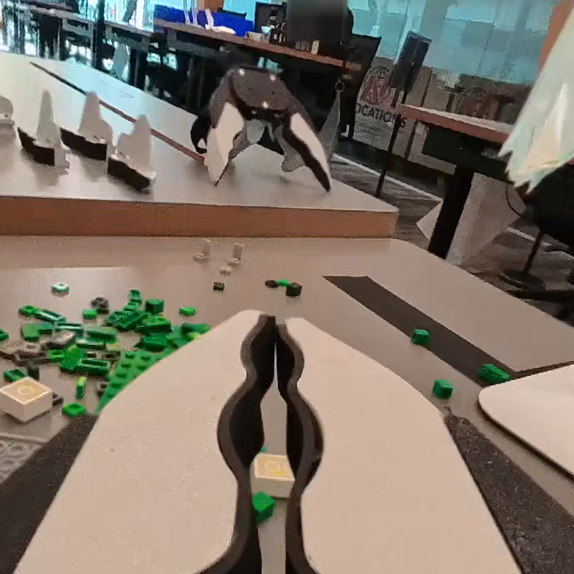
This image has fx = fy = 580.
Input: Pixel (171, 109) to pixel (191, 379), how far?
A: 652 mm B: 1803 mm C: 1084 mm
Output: C
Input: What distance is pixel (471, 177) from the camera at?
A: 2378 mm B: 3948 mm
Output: A
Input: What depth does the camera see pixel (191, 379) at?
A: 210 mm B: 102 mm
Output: B
